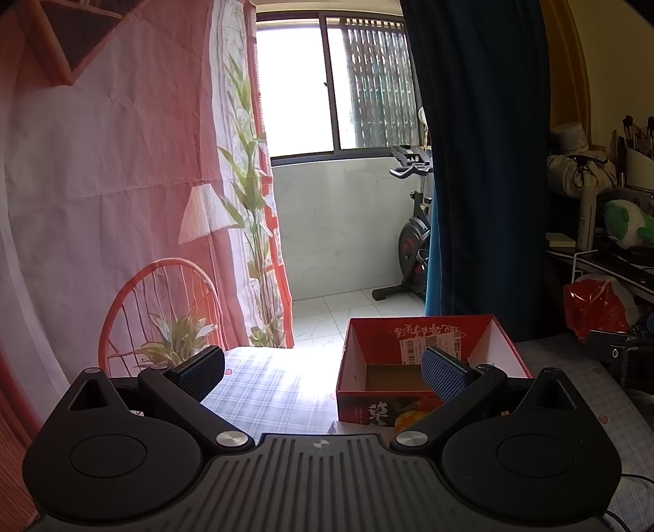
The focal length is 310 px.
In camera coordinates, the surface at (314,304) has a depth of 2.24 m.
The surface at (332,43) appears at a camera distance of 1.90 m.
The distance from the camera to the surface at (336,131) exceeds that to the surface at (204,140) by 1.43 m.
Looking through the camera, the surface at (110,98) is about 0.36 m away.
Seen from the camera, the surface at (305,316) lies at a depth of 2.07 m.
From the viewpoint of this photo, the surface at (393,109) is 2.17 m away.
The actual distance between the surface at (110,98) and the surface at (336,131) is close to 1.96 m.
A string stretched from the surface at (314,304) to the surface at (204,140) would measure 1.68 m.
